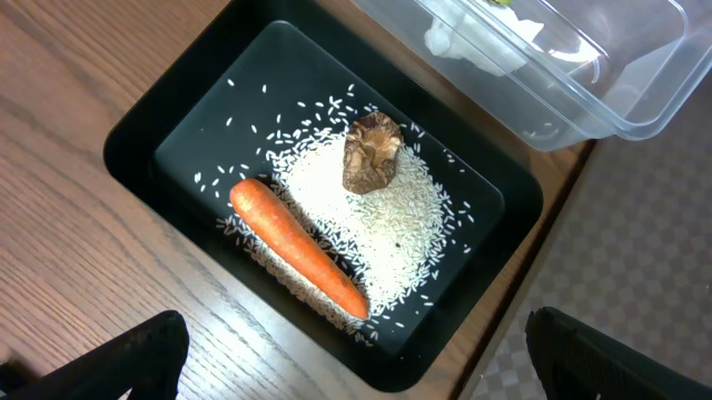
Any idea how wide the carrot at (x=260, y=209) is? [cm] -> 2.4cm
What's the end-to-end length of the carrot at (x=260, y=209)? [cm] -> 12.9cm
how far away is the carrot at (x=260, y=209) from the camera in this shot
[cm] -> 25.3cm
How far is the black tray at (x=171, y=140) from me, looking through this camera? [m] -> 0.284m
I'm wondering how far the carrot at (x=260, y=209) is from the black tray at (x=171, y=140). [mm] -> 101mm
